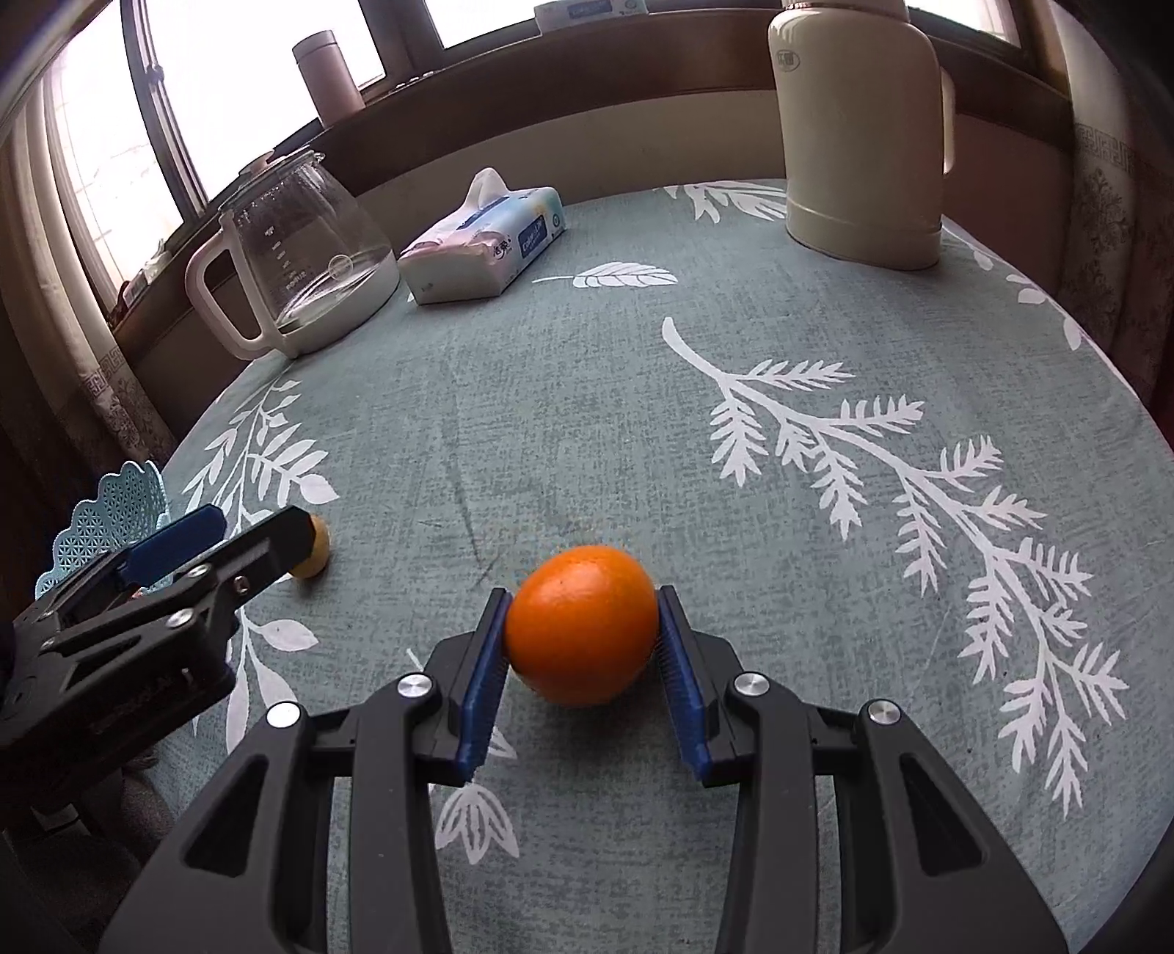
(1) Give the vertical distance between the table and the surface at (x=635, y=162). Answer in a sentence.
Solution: Measured up from the table, the surface at (x=635, y=162) is at 1.7 centimeters.
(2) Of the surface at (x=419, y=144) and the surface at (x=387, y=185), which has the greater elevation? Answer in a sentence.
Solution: Of the surface at (x=419, y=144) and the surface at (x=387, y=185), the surface at (x=419, y=144) is higher.
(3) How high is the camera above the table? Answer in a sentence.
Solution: The lens's height over the table is 12.6 centimeters.
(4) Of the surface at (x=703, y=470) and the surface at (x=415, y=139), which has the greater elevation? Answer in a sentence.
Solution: The one that's higher is the surface at (x=415, y=139).
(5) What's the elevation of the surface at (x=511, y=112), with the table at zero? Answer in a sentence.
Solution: The surface at (x=511, y=112) is 12.0 centimeters above the table.
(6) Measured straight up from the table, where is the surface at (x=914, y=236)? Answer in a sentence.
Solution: The surface at (x=914, y=236) is 1.7 centimeters above the table.
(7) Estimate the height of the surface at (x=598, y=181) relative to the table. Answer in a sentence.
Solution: Measured up from the table, the surface at (x=598, y=181) is at 0.0 centimeters.
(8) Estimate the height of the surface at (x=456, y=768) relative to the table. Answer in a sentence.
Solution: The surface at (x=456, y=768) is 5.6 centimeters above the table.
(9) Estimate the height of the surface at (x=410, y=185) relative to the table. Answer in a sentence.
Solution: Measured up from the table, the surface at (x=410, y=185) is at 7.3 centimeters.
